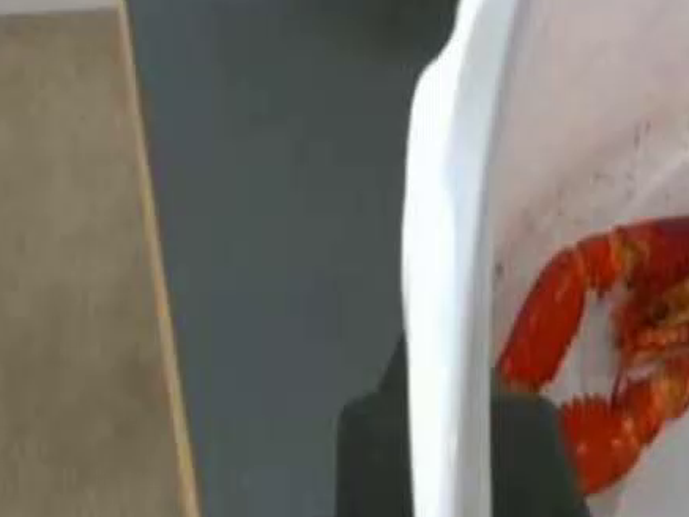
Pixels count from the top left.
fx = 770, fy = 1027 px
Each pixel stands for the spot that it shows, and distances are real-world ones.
- What is the distance between the point at (312, 360) and the point at (103, 158), measured point to point?
- 107.6 centimeters
- How distant is the point at (172, 207) from the point at (46, 29)?
- 121.9 centimeters
- Straight-line distance, the point at (112, 363) to the point at (251, 66)?
- 83.1 centimeters
- does the point at (112, 363) sit closer to the lens than the point at (312, 360) does
(yes/no)
- No
